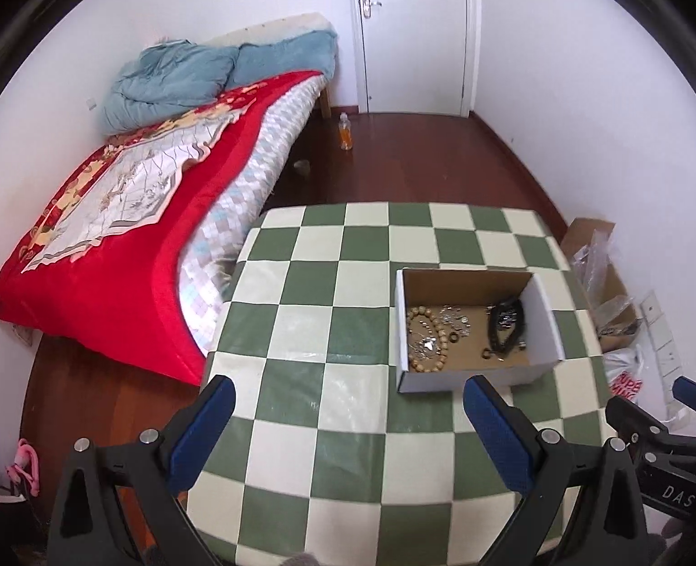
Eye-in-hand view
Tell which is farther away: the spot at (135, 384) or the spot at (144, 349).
spot at (135, 384)
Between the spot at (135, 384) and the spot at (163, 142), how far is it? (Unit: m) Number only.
0.993
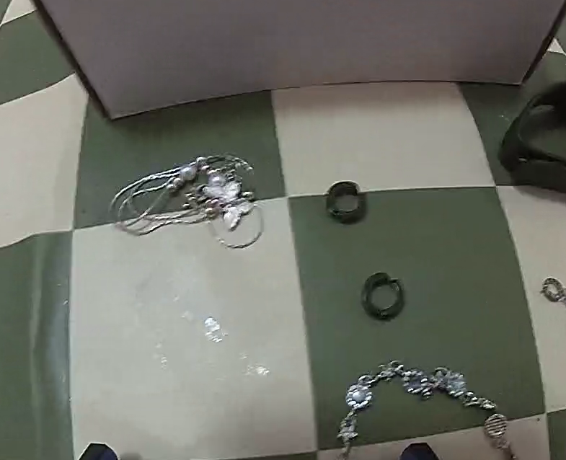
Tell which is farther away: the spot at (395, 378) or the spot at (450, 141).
spot at (450, 141)
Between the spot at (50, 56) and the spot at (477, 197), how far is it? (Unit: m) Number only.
0.202
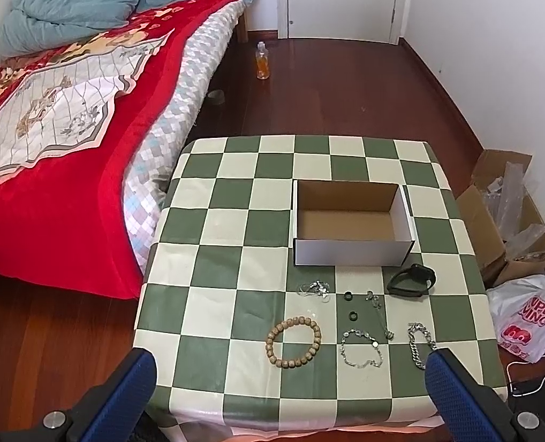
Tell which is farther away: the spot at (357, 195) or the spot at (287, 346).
spot at (357, 195)
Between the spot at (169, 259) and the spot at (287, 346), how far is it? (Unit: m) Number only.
0.244
